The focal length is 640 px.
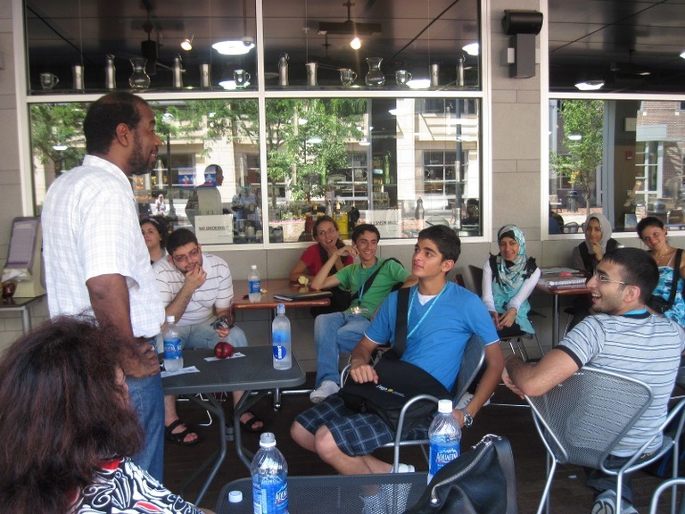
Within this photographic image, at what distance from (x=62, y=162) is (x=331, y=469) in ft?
12.1

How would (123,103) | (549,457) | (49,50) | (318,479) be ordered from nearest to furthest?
1. (318,479)
2. (123,103)
3. (549,457)
4. (49,50)

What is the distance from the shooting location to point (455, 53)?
575 centimetres

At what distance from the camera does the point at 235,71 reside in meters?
5.54

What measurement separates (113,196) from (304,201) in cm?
376

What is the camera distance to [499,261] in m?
4.89

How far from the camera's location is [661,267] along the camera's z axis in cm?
418

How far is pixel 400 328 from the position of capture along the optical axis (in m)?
2.90

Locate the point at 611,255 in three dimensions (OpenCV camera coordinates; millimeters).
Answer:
(1044, -5, 2469)

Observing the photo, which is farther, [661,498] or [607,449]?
[661,498]

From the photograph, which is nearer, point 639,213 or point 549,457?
point 549,457

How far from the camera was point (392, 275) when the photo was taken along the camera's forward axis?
454 centimetres

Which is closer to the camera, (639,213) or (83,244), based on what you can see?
(83,244)

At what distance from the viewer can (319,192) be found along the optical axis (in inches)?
231

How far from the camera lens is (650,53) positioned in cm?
674

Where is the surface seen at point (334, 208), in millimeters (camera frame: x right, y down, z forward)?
(-79, -450, 5891)

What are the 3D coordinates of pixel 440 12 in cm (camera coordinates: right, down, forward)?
(90, -226, 586)

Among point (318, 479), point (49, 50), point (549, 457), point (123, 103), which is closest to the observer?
point (318, 479)

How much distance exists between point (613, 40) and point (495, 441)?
7.07 meters

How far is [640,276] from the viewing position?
7.81 ft

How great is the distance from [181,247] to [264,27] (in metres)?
2.62

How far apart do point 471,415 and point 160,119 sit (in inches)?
162

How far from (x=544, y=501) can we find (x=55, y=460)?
2.01 meters
